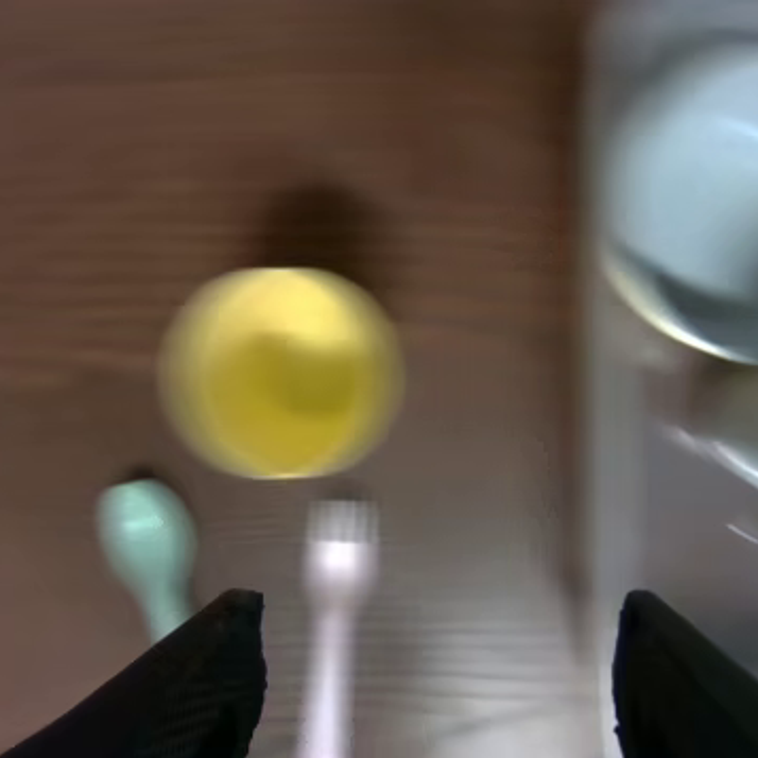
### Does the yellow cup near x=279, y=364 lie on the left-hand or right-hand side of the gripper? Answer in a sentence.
In this image, the yellow cup near x=279, y=364 sits on the gripper's left.

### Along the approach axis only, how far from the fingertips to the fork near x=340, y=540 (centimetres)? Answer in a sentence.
The remaining forward travel before the fingers are even with the fork near x=340, y=540 is 20.1 centimeters.

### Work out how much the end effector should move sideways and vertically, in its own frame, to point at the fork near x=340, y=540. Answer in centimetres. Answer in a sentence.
It's 4.3 centimeters left and 14.8 centimeters down in the gripper's frame.

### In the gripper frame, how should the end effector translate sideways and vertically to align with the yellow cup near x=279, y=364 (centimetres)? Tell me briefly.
The gripper should go 5.7 centimeters left and 4.0 centimeters down.

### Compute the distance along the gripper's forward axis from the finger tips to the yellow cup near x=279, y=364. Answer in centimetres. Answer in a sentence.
For the fingertips to be even with the yellow cup near x=279, y=364, the arm must advance 17.4 centimeters.

